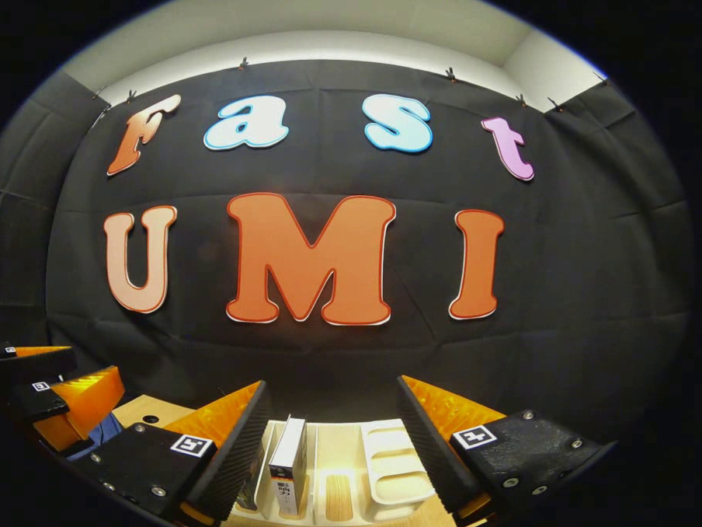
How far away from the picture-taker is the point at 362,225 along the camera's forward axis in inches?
19.75

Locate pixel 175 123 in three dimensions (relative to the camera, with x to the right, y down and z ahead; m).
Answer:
(-0.456, -0.469, 0.478)

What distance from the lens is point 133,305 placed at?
0.460 meters

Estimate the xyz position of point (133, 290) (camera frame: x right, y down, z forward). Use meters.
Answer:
(-0.530, 0.058, 0.457)

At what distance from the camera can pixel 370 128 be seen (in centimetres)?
52.8

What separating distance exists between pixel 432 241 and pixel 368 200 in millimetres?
167

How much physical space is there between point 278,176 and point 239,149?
132 mm

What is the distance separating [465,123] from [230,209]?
668mm

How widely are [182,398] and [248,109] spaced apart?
901mm

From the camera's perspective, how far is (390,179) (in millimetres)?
525

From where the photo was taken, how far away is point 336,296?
494 mm

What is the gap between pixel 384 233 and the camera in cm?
51.1

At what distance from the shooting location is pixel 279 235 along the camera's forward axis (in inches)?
18.86

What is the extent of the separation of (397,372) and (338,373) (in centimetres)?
13.8

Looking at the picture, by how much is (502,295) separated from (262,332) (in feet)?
1.913

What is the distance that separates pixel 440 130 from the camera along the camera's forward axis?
554 millimetres

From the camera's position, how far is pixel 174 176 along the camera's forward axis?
0.470 m

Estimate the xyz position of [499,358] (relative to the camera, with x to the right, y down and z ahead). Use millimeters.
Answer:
(425, 277, 574)
